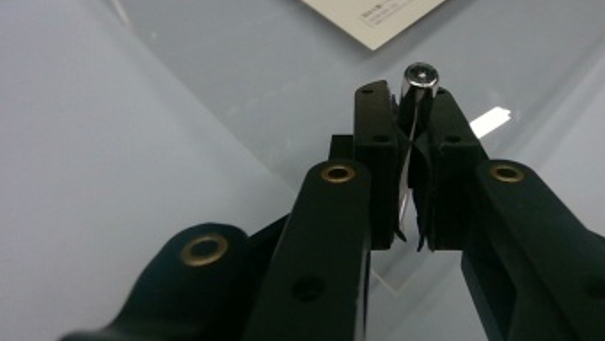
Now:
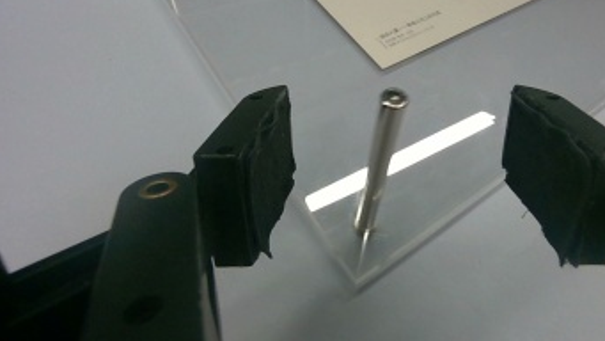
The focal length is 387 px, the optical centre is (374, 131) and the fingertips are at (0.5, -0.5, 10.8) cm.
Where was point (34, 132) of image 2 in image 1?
out of view
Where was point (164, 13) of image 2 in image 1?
[115, 32]
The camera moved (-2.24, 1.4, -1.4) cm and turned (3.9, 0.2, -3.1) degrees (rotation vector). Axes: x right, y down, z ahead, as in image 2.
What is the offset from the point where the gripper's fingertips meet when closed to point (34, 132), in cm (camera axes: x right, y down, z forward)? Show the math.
In image 1: out of view, so can't triangulate
Estimated depth ≈ 16.8 cm
Right of the camera ≈ -15.0 cm
Down from the camera ≈ 0.0 cm
Offset = (right, down, depth) − fingertips = (-15.0, 0.0, 16.8) − (0.5, -0.5, 10.8) = (-15.5, 0.5, 6.0) cm
If I closed now, would that point be between the fingertips? no
